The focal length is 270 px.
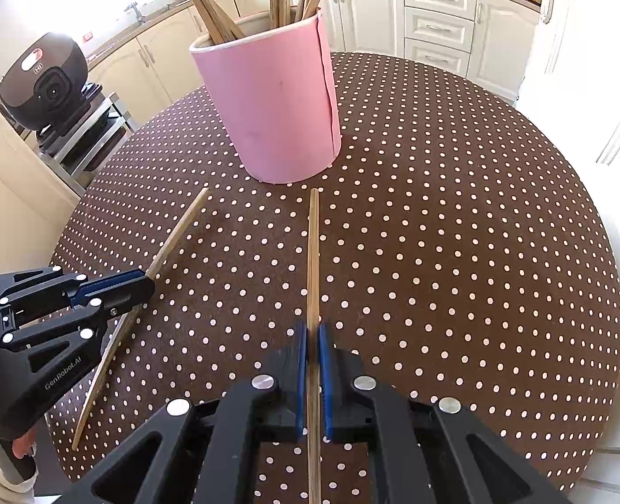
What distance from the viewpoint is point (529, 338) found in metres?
0.113

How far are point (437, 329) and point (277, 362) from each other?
0.291 ft

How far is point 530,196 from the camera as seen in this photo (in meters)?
0.153

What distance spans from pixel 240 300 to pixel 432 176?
0.154 m

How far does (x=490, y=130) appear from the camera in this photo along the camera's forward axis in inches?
7.36

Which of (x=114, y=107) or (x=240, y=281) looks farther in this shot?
(x=114, y=107)

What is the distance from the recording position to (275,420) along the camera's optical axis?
0.213 ft

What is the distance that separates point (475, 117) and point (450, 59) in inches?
57.36

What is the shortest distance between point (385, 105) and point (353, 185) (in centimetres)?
10.3

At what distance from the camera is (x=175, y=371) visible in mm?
143

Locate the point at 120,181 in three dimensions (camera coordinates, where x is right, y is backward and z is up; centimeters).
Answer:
(-20.3, -23.3, 7.8)

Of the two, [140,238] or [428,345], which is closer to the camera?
[428,345]

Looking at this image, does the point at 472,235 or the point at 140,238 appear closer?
the point at 472,235

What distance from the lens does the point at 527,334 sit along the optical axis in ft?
0.377

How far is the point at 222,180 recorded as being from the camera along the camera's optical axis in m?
0.204

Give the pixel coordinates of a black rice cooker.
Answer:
(42, 85)

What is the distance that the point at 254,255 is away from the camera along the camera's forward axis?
0.170 metres

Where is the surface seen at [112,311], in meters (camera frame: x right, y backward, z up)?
(-0.089, -0.096, -0.026)
